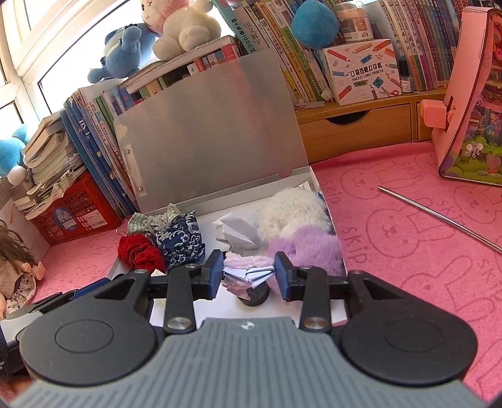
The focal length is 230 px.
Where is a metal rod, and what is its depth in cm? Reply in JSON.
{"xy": [441, 217], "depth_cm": 20.3}
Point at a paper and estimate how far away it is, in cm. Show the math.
Position in the image: (232, 231)
Edges: (214, 221), (259, 243)
Apparent size = √((259 - 214)² + (243 - 221)²) = 50 px
Physical size ≈ 5.6 cm
Distance from the camera = focal length · physical size / apparent size = 230 · 5.6 / 50 = 25.8 cm
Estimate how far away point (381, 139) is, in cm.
33.6
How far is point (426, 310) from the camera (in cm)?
5.0
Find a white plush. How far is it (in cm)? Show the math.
Position in the image: (293, 208)
Edges: (257, 218), (325, 207)
Apparent size = √((325 - 257)² + (218 - 207)²) = 69 px
Physical size ≈ 8.0 cm
Distance from the camera = focal length · physical size / apparent size = 230 · 8.0 / 69 = 26.7 cm
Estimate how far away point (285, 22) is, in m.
0.305
